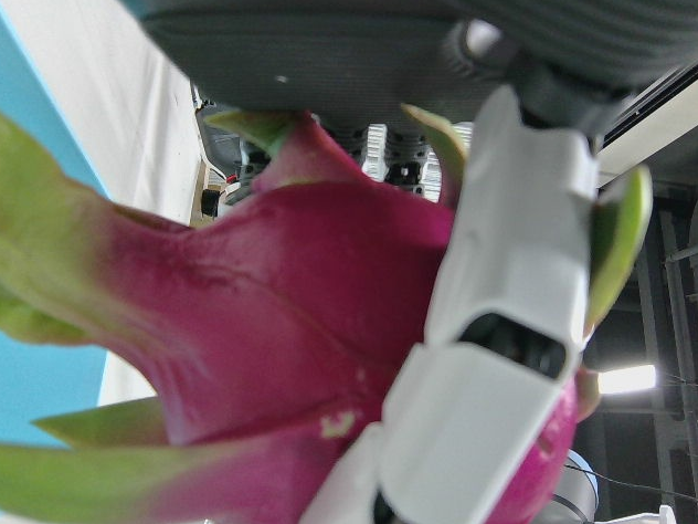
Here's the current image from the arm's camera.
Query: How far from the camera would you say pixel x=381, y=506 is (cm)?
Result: around 8.2 centimetres
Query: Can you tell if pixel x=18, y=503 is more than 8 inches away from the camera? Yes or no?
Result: no
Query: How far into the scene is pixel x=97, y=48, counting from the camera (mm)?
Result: around 664 millimetres
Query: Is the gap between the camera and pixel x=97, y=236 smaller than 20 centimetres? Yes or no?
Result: yes
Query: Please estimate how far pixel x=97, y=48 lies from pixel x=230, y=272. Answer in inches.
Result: around 27.3 inches
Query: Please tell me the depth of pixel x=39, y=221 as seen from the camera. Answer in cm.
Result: around 10.5 centimetres
